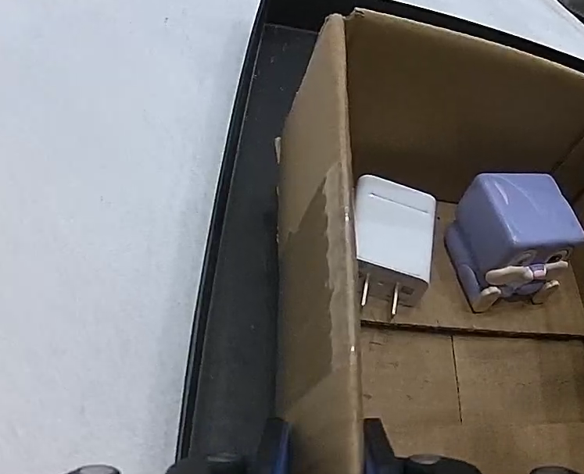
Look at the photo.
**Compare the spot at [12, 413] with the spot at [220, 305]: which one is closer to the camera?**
The spot at [12, 413].

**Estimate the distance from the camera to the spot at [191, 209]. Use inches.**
9.9 inches.

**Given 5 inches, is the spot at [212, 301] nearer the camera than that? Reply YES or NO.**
NO.

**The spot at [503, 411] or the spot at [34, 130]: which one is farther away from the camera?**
The spot at [34, 130].

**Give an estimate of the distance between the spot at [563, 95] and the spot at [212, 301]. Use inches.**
6.5 inches.

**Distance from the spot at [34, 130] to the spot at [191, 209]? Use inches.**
3.6 inches.

